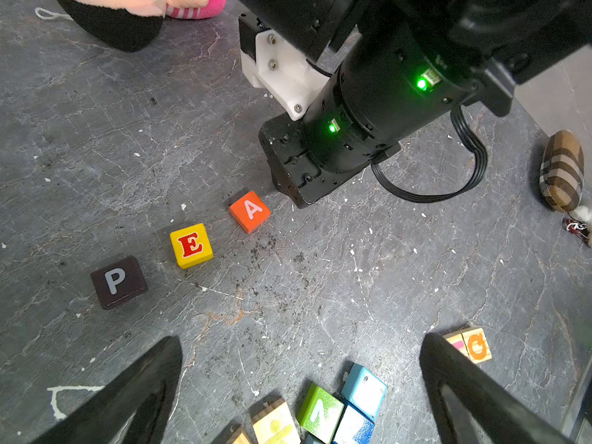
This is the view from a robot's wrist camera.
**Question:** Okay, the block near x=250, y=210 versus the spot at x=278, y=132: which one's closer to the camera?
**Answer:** the spot at x=278, y=132

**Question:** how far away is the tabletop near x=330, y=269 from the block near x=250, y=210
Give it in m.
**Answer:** approx. 0.102 meters

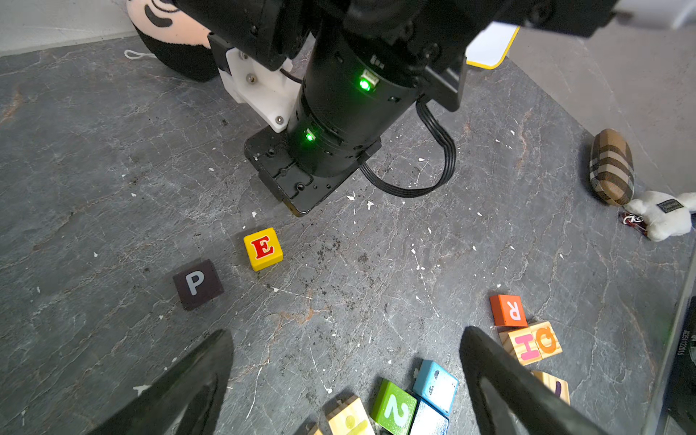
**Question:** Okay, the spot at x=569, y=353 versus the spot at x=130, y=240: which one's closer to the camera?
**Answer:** the spot at x=130, y=240

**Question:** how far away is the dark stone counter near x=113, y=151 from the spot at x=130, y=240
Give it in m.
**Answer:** approx. 0.100 meters

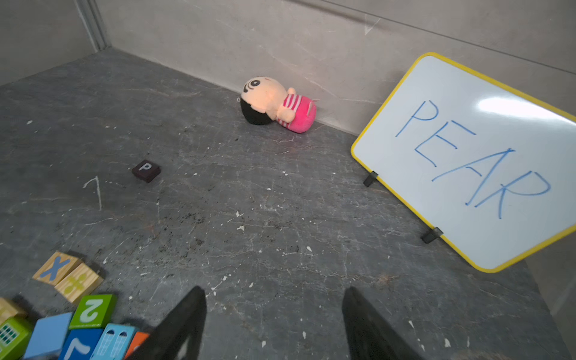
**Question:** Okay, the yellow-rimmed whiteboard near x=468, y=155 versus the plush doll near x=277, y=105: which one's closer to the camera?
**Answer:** the yellow-rimmed whiteboard

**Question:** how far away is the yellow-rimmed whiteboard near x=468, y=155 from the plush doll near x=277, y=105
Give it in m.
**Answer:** approx. 0.349 meters

